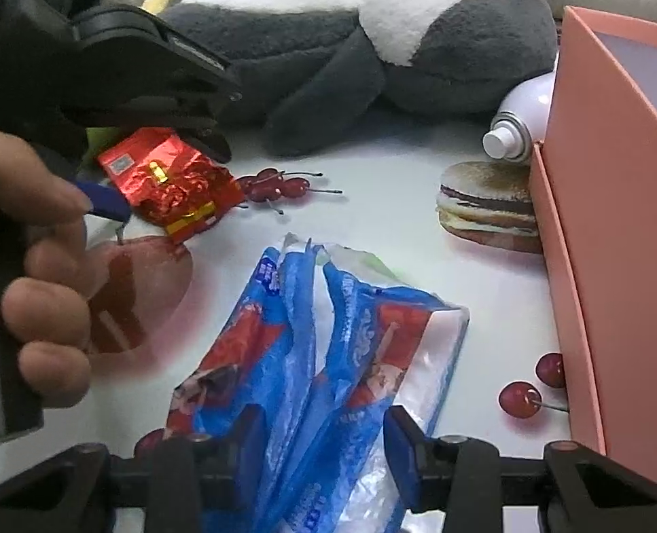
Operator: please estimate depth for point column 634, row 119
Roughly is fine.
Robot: 15 centimetres
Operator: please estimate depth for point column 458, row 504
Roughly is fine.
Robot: 7 centimetres
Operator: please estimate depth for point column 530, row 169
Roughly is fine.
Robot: 31 centimetres
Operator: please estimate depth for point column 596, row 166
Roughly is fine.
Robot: 19 centimetres
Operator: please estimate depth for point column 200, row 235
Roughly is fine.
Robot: 29 centimetres
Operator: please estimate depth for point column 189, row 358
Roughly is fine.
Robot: 23 centimetres
